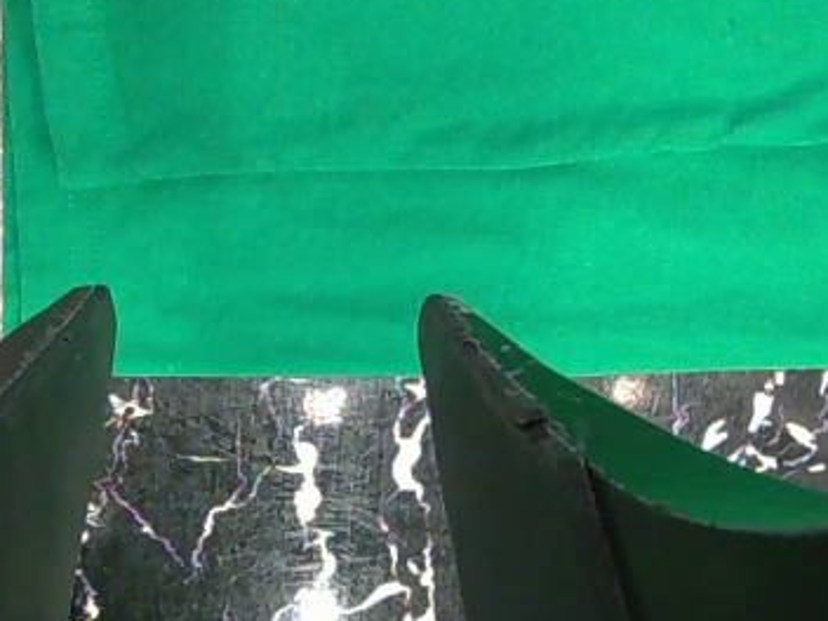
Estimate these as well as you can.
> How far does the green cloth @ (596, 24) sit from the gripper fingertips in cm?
Approximately 16.0 cm
